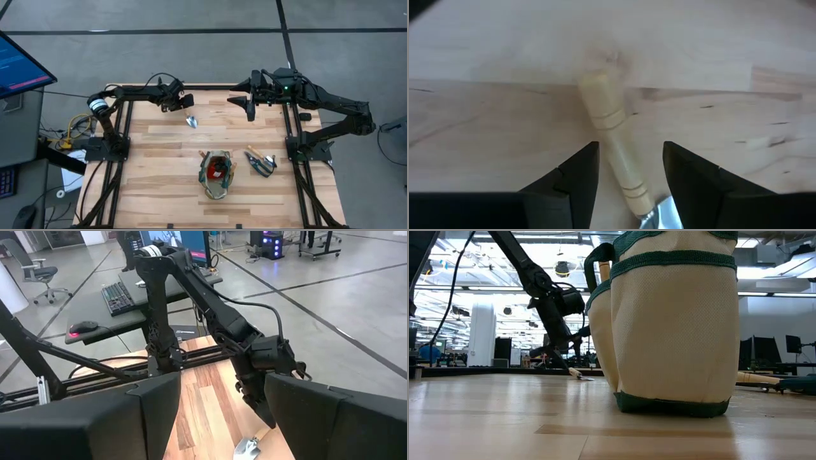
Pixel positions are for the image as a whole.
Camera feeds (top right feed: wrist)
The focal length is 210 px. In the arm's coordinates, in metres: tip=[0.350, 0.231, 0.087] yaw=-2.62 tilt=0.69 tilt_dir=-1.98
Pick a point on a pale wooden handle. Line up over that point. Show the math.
Pale wooden handle: at (614, 143)
Going straight down, the gripper lands at: (621, 150)
Offset right in the picture ≈ -0.004 m
Offset up in the picture ≈ 0.005 m
Picture right, in the arm's axes = (cos(yaw), sin(yaw)) = (cos(-2.62), sin(-2.62)) = (-0.867, -0.498)
Picture up, in the arm's axes = (-sin(yaw), cos(yaw)) = (0.498, -0.867)
Move = offset right × picture right + offset up × picture up = -0.004 × (-0.867, -0.498) + 0.005 × (0.498, -0.867) = (0.006, -0.002) m
Target = tip + move = (0.350, 0.231) + (0.006, -0.002) = (0.356, 0.229) m
Distance to move = √(0.006² + (-0.002)²) = 0.006 m
Already lined up (within 0.02 m)? 0.006 < 0.02, so yes
